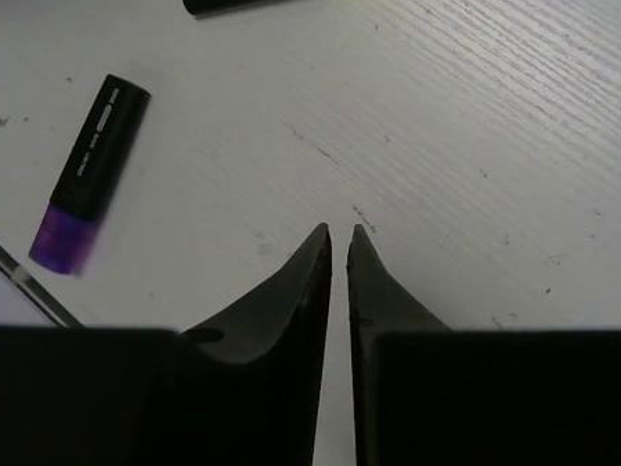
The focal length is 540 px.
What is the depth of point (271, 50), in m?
0.262
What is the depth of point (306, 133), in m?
0.259
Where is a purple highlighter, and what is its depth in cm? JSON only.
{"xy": [83, 190], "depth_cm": 27.1}
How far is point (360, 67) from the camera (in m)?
0.253
